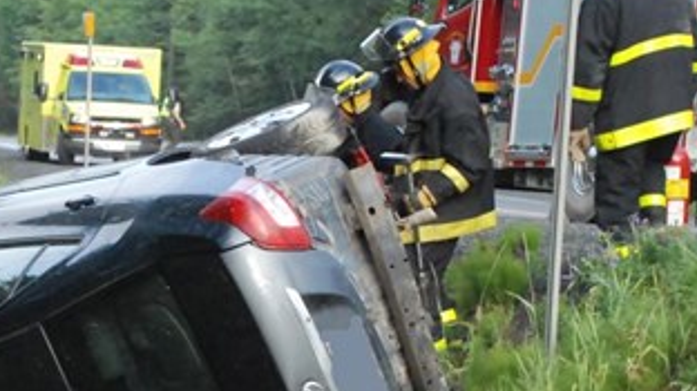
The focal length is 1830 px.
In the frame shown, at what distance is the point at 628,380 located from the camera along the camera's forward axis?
239 inches

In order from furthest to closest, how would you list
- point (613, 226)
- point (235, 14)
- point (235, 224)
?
point (235, 14) → point (613, 226) → point (235, 224)

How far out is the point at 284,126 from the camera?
236 inches

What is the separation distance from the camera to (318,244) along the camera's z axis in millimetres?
4719

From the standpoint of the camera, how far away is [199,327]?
4.47 metres

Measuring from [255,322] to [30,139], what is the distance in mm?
36111

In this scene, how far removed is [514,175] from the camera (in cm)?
1542

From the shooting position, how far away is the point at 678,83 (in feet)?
27.8

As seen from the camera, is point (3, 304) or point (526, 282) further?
point (526, 282)

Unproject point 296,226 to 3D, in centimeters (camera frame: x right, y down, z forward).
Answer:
(-13, 8, 460)

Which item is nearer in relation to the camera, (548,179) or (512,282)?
(512,282)

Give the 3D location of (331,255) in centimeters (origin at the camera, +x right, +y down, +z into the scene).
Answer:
(-4, 16, 476)

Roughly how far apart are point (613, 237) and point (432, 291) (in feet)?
2.75

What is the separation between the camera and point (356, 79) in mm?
8193

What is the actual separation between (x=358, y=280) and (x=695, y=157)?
848 centimetres

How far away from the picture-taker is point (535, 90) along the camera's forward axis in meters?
14.7

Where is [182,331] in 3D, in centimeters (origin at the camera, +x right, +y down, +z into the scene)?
(-41, 34, 450)

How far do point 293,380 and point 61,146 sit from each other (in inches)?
1253

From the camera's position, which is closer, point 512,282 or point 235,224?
point 235,224

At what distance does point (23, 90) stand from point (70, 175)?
35702mm

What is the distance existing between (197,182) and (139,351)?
0.46 meters

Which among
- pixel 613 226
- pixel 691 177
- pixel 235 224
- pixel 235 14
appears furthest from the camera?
pixel 235 14

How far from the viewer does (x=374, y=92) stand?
8407 mm
